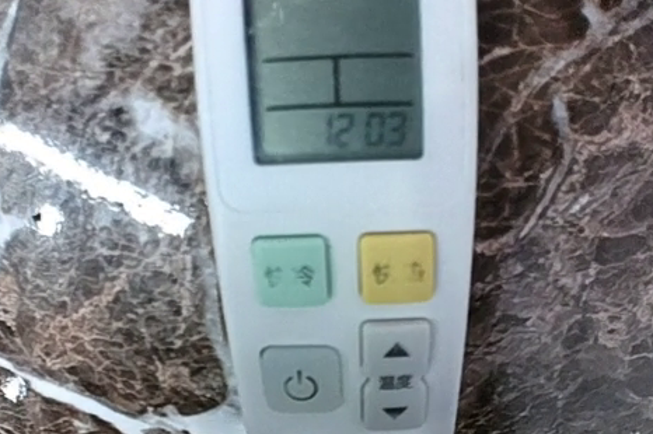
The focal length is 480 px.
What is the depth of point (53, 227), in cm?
8.4
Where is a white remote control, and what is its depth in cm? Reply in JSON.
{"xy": [332, 185], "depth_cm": 6.0}
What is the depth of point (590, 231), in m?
0.081
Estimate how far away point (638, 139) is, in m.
0.074
